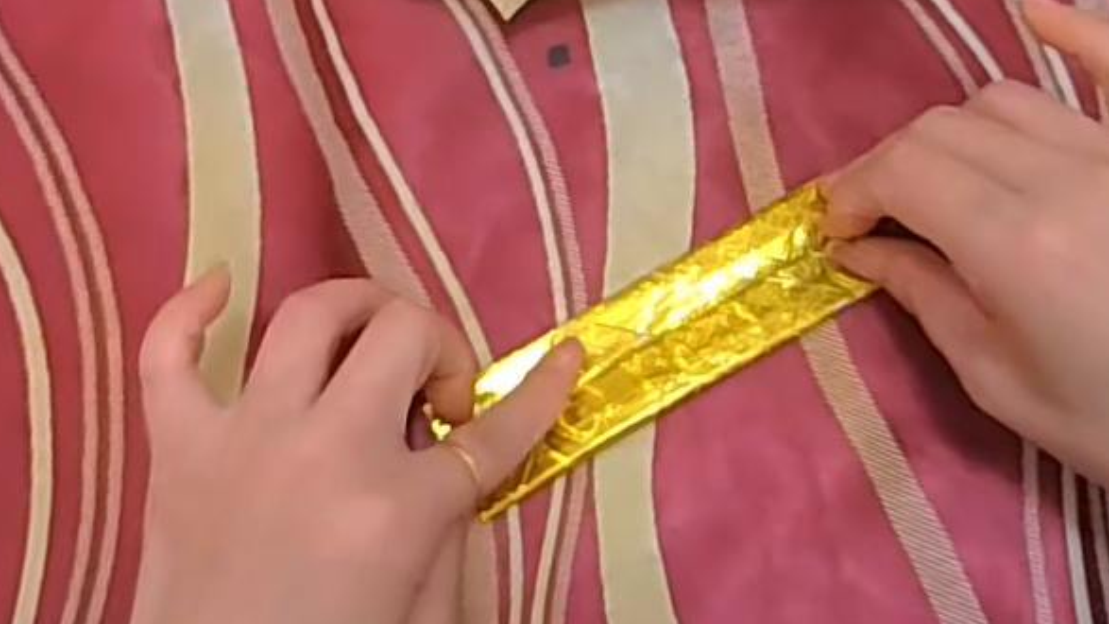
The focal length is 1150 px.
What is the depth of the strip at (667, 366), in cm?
31.7
